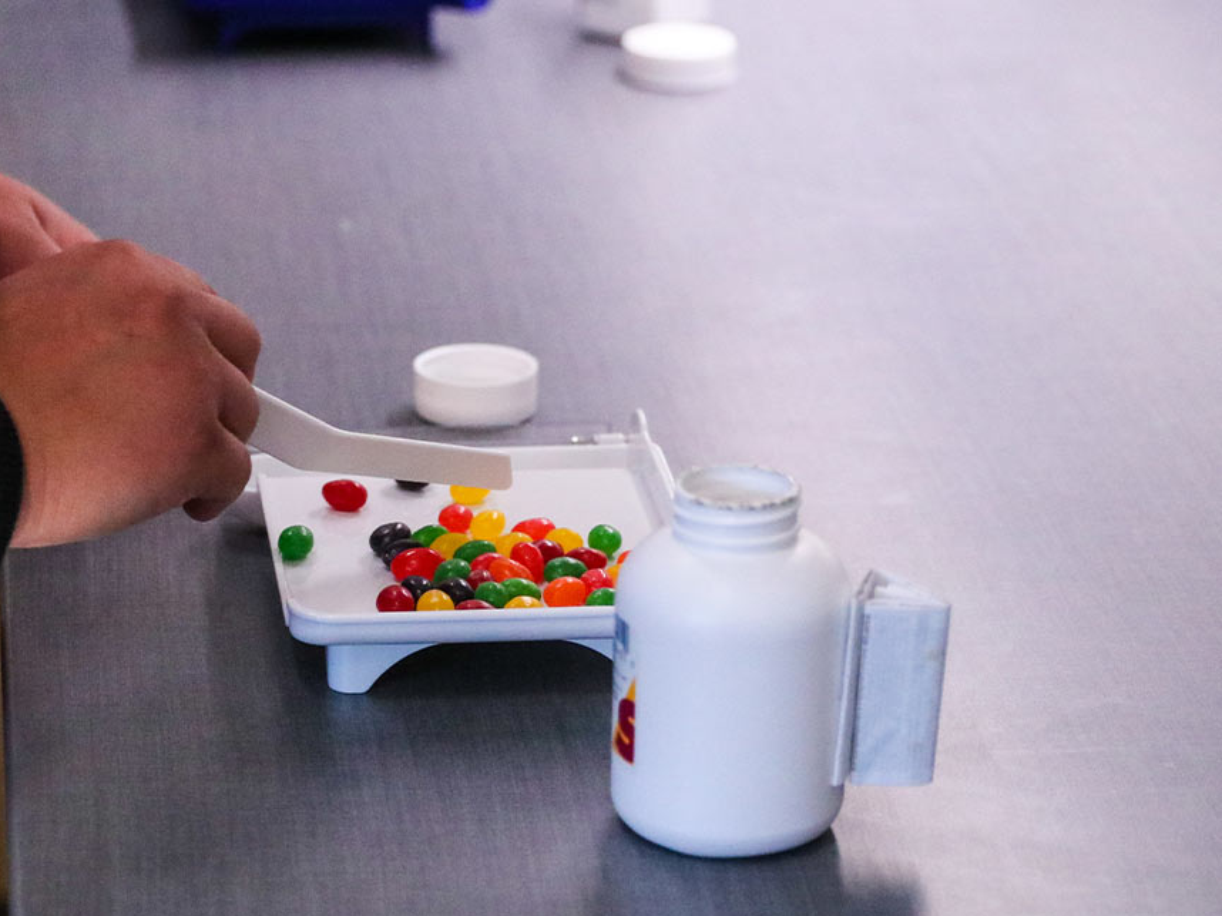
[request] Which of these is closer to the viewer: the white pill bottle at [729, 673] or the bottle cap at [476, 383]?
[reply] the white pill bottle
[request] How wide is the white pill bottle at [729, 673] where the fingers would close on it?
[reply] 6.4cm
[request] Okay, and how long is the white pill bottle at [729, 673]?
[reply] 10.9cm
